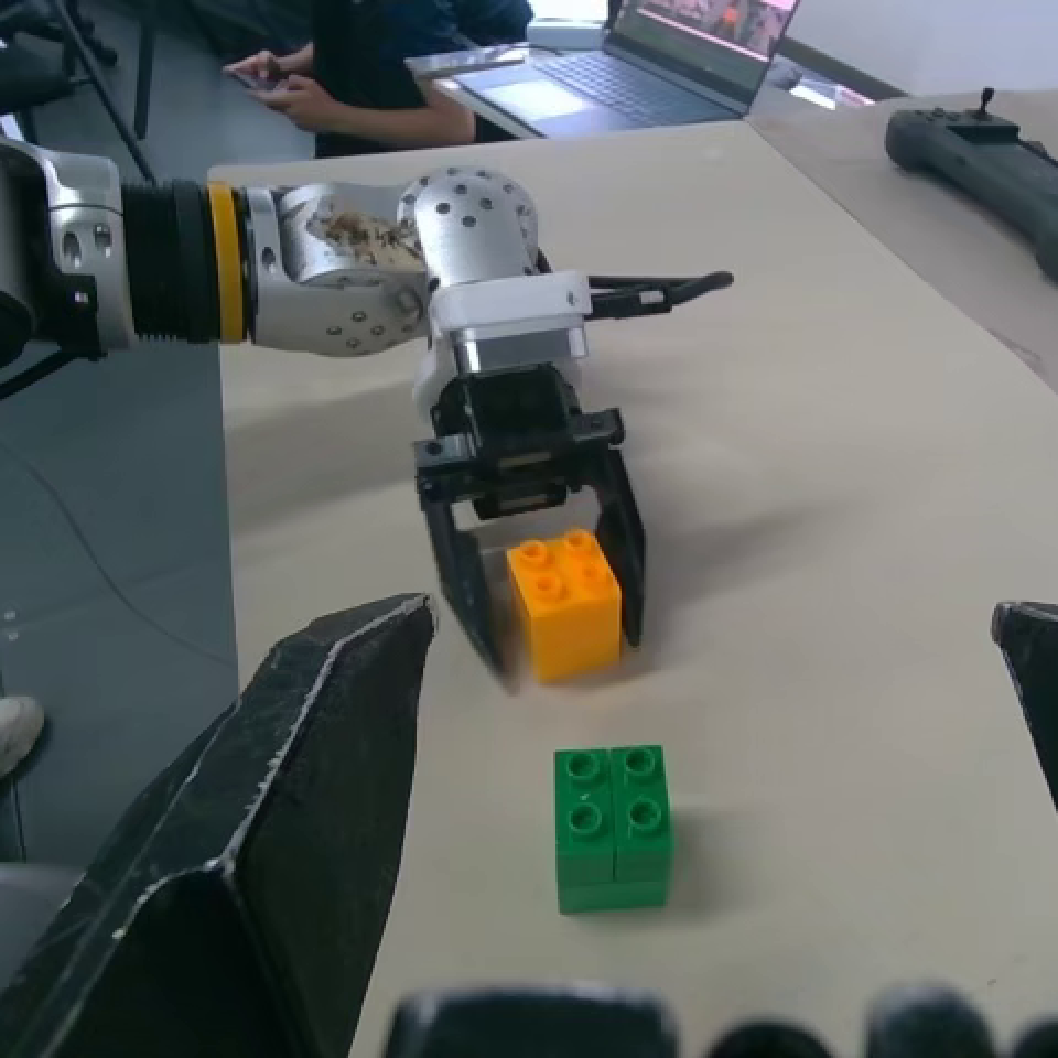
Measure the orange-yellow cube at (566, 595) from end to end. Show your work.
Actual size ≈ 4.6 cm
Edge pixels: (551, 541), (588, 671)
Size in the image = √((588 − 551)² + (671 − 541)²) = 135 px
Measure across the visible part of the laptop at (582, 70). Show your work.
Actual size ≈ 41.5 cm
Edge pixels: (459, 84), (777, 49)
Size in the image = √((777 − 459)² + (84 − 49)²) = 320 px
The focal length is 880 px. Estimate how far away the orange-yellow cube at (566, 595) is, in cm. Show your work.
Distance from the camera = focal length × actual size / size in the image = 880 × 4.6 / 135 = 30.0 cm
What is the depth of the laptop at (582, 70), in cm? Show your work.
Distance from the camera = focal length × actual size / size in the image = 880 × 41.5 / 320 = 114.1 cm
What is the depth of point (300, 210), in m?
0.321
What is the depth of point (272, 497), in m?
0.362
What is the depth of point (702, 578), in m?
0.337
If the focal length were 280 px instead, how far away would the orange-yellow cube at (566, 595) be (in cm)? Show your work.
Distance from the camera = focal length × actual size / size in the image = 280 × 4.6 / 135 = 9.5 cm
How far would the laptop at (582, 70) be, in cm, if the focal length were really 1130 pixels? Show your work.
Distance from the camera = focal length × actual size / size in the image = 1130 × 41.5 / 320 = 146.5 cm
